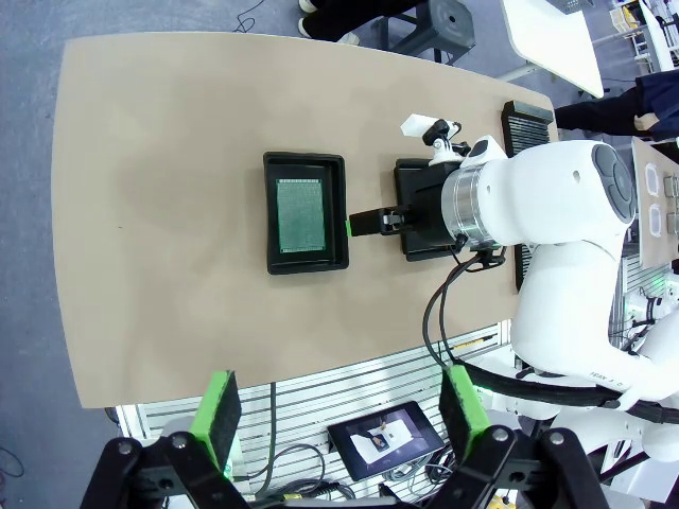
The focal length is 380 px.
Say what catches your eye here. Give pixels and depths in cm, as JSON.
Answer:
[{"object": "BCB", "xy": [299, 214], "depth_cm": 62.4}]

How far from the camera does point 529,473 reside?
8.8 centimetres

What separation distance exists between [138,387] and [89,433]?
108.5cm

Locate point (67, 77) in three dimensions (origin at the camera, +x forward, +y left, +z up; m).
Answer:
(0.440, 0.429, 0.285)

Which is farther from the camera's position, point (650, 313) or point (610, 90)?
point (610, 90)

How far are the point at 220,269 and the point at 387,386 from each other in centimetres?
52.2

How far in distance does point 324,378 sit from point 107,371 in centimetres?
46.1

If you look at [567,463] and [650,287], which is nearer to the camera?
[567,463]

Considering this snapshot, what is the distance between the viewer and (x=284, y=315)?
2.035ft

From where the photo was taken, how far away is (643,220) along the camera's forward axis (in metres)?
1.307

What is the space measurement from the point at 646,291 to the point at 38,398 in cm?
300.7

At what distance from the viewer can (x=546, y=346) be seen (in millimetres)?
311

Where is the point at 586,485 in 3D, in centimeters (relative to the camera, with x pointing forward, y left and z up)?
(7.0, -6.3, -5.8)

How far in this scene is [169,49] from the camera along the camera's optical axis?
0.512 metres

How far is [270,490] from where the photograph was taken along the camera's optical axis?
0.758 m

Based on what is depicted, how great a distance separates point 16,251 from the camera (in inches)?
41.49

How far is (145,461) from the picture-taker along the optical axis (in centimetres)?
9.0

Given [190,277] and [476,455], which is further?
[190,277]
